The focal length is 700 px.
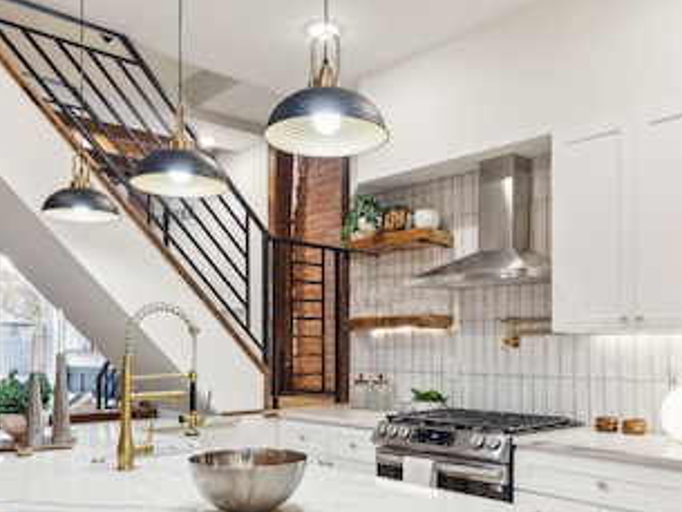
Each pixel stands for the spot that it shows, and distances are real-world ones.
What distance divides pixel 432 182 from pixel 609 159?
139 cm

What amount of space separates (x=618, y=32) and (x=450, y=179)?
4.27 ft

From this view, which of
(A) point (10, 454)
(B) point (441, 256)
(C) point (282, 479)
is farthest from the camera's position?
(B) point (441, 256)

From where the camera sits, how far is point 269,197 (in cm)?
606

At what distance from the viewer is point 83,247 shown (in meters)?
3.71

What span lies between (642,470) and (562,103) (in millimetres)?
1757

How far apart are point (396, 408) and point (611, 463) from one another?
1763 mm

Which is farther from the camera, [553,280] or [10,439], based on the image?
[553,280]

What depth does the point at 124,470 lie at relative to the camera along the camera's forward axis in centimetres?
218

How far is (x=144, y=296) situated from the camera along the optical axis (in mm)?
3893

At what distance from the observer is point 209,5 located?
3753 mm

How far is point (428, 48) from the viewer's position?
13.6ft

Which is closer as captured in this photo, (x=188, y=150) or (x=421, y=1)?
(x=188, y=150)

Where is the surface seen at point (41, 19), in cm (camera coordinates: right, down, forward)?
(-167, -130, 407)

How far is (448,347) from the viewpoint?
13.8 ft

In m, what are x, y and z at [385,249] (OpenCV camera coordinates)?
(0.28, -0.03, 4.43)

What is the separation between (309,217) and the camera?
5.80m

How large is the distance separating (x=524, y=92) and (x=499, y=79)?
18 centimetres

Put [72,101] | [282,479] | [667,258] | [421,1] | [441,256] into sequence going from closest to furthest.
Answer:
[282,479]
[667,258]
[421,1]
[441,256]
[72,101]

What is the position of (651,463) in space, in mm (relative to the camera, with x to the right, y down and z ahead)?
(1157, 778, 2536)

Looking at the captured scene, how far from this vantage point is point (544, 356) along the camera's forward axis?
12.1 feet

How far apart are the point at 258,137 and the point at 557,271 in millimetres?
3362

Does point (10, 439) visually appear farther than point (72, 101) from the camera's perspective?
No
